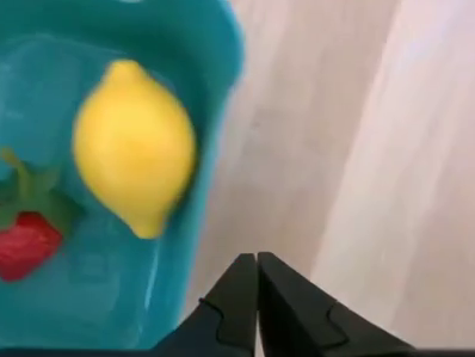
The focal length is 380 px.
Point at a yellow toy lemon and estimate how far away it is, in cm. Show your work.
Pixel: (134, 147)
Endpoints: (84, 102), (183, 191)
Size in pixels = √((183 - 84)² + (191 - 102)²) = 133 px
Real size ≈ 4.4 cm
Depth = focal length × real size / size in pixels = 380 × 4.4 / 133 = 12.6 cm
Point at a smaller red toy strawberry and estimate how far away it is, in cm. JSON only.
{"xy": [22, 220], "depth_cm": 14.0}
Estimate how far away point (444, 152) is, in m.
0.181
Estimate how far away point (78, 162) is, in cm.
13.0
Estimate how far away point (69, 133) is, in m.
0.158
